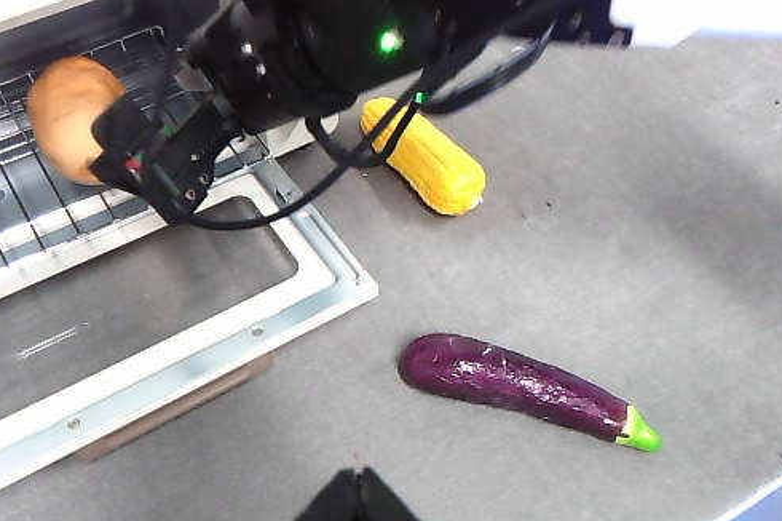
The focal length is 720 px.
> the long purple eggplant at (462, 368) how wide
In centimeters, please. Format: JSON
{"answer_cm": 3.3}
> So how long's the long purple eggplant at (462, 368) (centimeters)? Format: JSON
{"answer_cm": 15.6}
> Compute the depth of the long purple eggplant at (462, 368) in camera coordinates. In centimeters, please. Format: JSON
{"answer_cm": 46.5}
